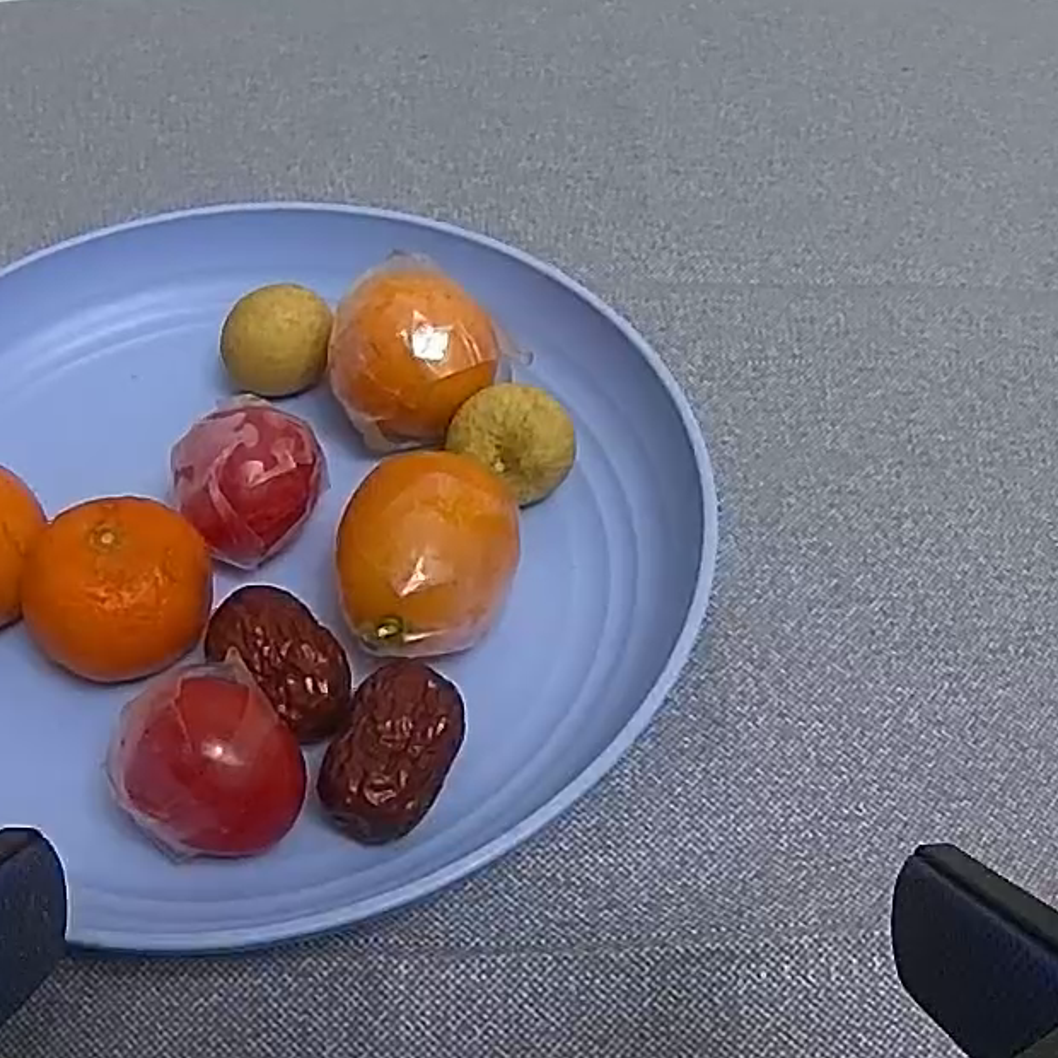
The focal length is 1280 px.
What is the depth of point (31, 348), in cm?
30.6
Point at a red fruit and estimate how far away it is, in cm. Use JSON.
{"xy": [202, 763], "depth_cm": 20.9}
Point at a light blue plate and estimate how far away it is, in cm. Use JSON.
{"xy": [69, 371], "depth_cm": 30.9}
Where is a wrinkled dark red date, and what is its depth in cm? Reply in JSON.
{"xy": [383, 772], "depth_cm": 21.7}
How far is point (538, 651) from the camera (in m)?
0.25
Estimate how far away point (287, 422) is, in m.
0.26
